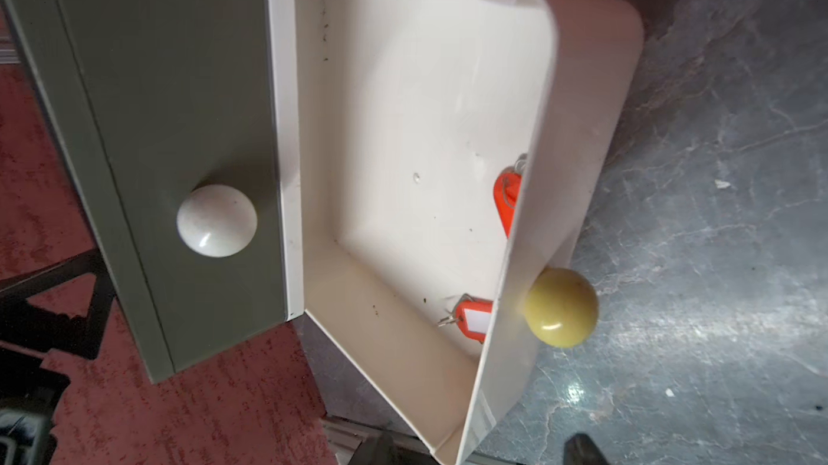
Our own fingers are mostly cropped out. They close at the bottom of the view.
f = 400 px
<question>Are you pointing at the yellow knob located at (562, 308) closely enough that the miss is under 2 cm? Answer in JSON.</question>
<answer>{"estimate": false}</answer>
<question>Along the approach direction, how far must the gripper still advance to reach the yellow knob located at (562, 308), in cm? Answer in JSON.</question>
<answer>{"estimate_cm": 5.9}</answer>
